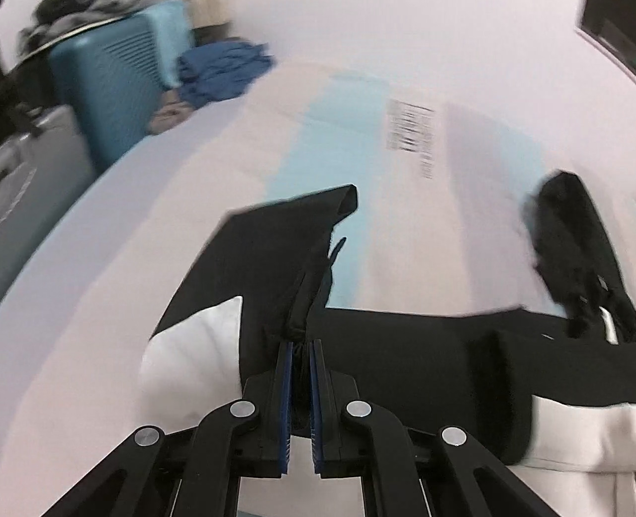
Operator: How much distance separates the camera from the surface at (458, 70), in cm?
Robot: 63.4 cm
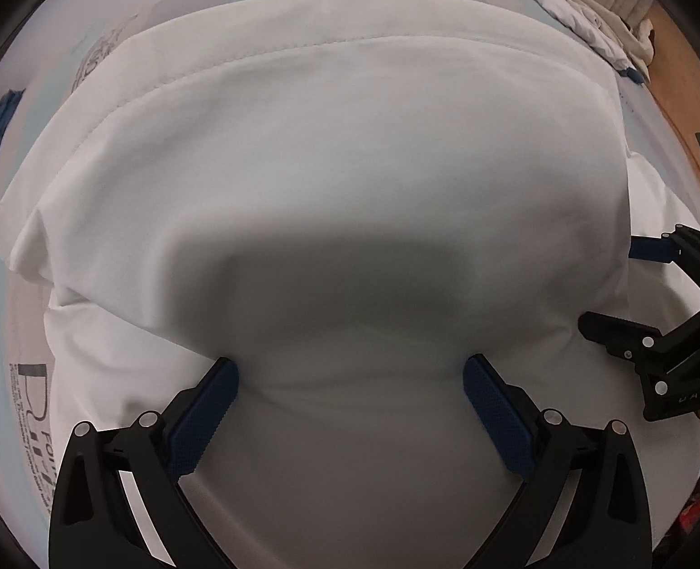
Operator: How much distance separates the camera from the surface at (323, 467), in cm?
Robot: 9.3 cm
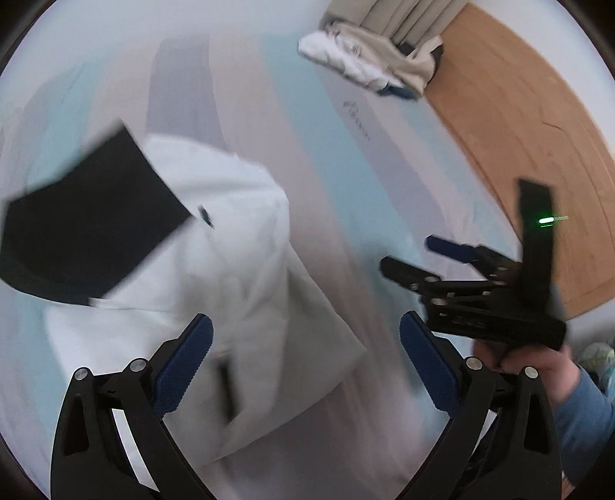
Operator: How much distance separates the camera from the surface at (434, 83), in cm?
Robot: 64.4 cm
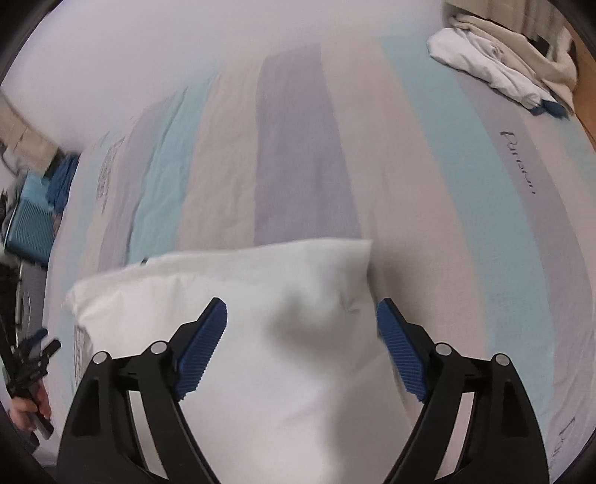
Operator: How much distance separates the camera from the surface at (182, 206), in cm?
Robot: 35.1 cm
